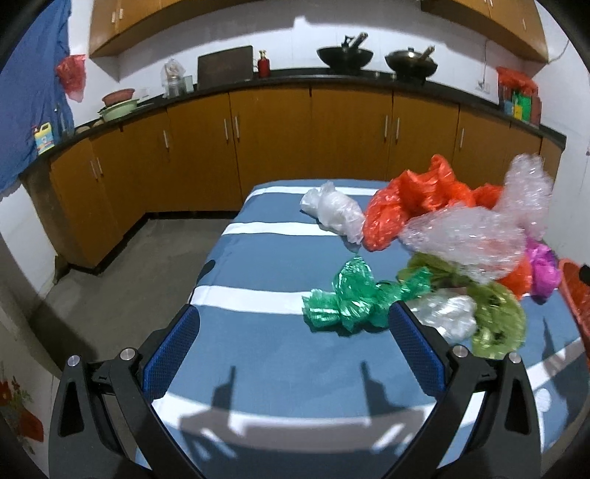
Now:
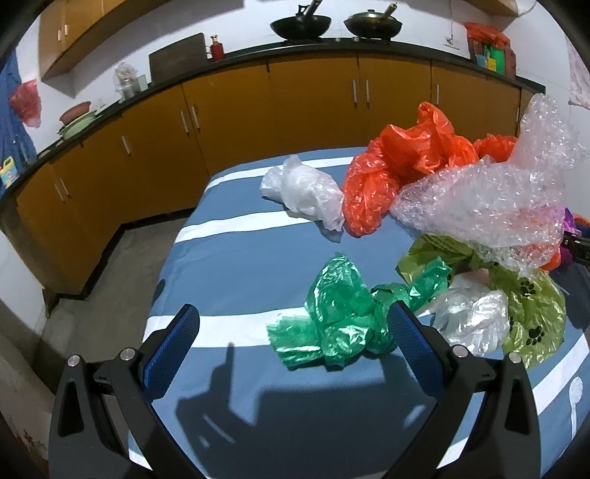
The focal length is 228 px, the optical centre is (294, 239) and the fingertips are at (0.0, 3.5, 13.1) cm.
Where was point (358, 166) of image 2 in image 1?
[379, 198]
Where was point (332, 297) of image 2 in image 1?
[350, 282]
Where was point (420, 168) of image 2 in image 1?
[425, 206]
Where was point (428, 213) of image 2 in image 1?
[425, 240]
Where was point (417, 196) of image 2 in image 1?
[419, 227]
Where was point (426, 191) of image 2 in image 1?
[427, 223]
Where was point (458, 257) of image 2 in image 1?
[443, 273]
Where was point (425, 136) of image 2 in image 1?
[432, 182]
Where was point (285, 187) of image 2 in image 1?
[322, 206]
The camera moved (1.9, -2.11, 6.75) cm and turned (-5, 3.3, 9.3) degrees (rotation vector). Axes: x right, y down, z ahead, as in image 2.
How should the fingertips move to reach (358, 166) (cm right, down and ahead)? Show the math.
Same point in image 1: (379, 198)
Lens distortion: small
With the camera's turn undone = (379, 198) rotated by (5, -3.3, -9.3) degrees = (357, 166)
Shift in x = 357 - 358 = -1 px, too small to triangulate
Depth by eye ≈ 21.9 cm
Right of the camera ≈ 6.5 cm
Down from the camera ≈ -7.5 cm
Offset = (right, down, depth) - fingertips = (6.5, -7.5, 21.9) - (0.0, 3.5, 13.1) = (6.5, -11.0, 8.8) cm
Between the fingers? no
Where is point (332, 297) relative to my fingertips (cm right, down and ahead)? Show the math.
Same point in image 1: (350, 282)
Lens distortion: small
With the camera's turn undone = (350, 282) rotated by (5, -3.3, -9.3) degrees = (340, 253)
Shift in y = 253 - 297 = -44 px
Pixels from centre = 253 - 239 = 14 px
Depth = (focal length * move down - pixels from centre * move ahead) / shift = (228 * (-2.11) - 14 * 6.75) / (-44) = (-481.08 - 94.5) / (-44) = -575.58 / (-44) = 13.1 cm
Right of the camera = (x - centre x) * depth / focal length = (332 - 294) * 13.1 / 228 = 2.2 cm
Down from the camera = (y - centre y) * depth / focal length = (297 - 239) * 13.1 / 228 = 3.3 cm
Offset = (right, down, depth) - fingertips = (2.2, 3.3, 13.1) - (0.0, 3.5, 13.1) = (2.2, -0.2, 0.0) cm
Between the fingers? maybe
